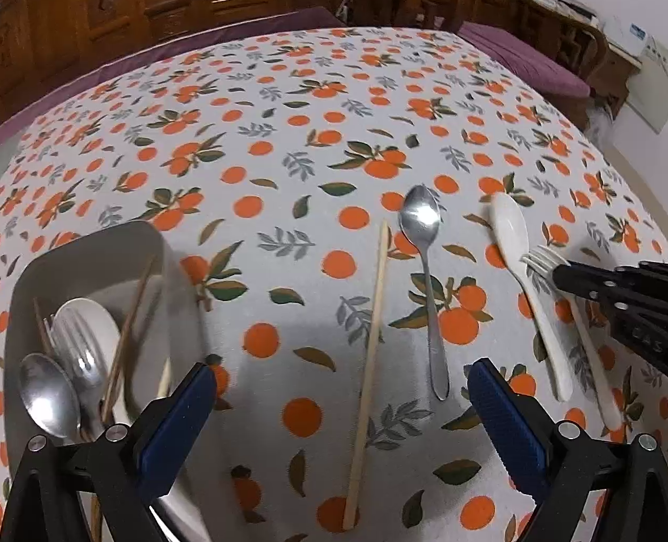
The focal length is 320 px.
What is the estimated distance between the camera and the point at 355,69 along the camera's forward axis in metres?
0.361

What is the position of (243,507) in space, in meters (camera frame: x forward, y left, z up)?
(0.130, 0.048, -0.122)

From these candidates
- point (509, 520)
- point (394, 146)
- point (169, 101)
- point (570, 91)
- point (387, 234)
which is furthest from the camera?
point (570, 91)

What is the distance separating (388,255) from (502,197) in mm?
100

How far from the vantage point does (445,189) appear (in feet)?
0.809

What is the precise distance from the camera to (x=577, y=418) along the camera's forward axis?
5.95 inches

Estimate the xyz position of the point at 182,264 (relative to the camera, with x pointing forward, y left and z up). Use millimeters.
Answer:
(203, 103, 5)

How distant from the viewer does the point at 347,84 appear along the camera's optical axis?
0.335 meters

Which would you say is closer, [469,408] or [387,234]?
[469,408]

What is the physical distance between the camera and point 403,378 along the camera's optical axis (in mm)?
169

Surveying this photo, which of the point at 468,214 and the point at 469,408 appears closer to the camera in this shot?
the point at 469,408

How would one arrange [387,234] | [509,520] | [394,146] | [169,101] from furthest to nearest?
[169,101], [394,146], [387,234], [509,520]

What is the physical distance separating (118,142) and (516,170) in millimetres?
421

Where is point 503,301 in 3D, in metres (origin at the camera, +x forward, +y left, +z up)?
(0.195, -0.114, -0.020)

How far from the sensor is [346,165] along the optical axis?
25.6cm

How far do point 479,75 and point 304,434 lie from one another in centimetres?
50.8

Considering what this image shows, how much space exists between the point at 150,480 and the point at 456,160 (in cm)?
30.3

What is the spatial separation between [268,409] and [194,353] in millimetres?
49

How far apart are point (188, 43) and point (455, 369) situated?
1.053m

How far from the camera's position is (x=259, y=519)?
127 mm

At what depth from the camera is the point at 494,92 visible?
361 mm

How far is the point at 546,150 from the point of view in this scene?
0.966 ft

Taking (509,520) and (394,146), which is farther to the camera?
(394,146)
